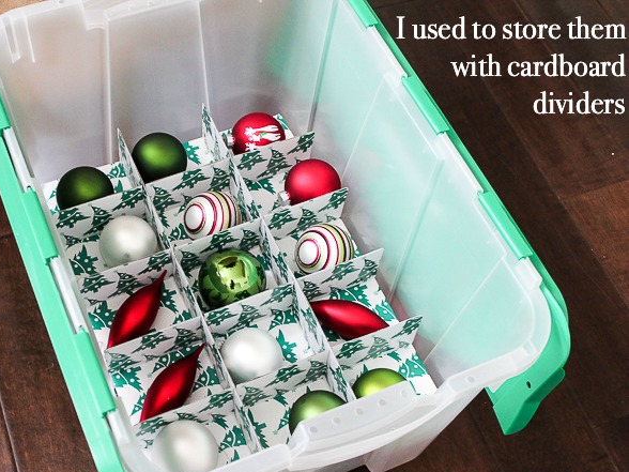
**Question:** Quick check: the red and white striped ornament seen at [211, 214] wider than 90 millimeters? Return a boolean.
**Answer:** false

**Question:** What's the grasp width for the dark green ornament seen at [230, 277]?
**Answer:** That'd be about 7.2 centimeters.

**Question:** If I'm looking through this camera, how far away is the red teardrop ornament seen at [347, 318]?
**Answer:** 139.8 centimeters.

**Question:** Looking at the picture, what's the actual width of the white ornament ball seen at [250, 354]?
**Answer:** Best guess: 6.0 centimeters.

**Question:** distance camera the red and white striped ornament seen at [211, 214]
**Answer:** 143.5 centimeters or so.

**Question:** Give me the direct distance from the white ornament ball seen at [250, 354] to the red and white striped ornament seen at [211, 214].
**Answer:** I'd say 17.3 centimeters.

